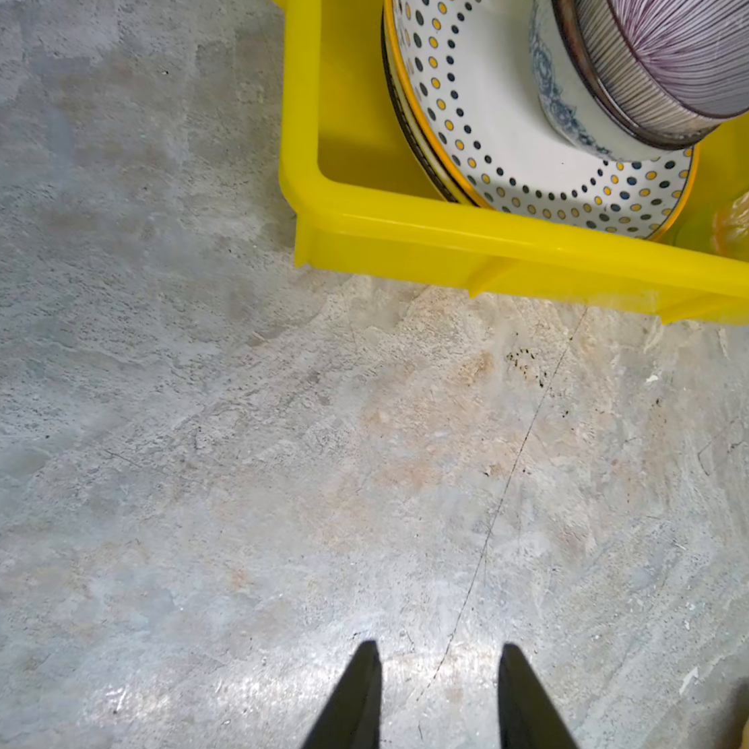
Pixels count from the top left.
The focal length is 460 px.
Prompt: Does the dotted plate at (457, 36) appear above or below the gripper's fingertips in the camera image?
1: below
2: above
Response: 2: above

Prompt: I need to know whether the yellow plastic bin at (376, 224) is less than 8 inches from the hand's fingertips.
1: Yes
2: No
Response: 1: Yes

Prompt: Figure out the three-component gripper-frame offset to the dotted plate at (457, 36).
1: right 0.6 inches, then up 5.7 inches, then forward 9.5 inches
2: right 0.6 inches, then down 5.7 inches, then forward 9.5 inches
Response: 1: right 0.6 inches, then up 5.7 inches, then forward 9.5 inches

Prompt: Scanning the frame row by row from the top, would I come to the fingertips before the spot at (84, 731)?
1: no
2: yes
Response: 2: yes

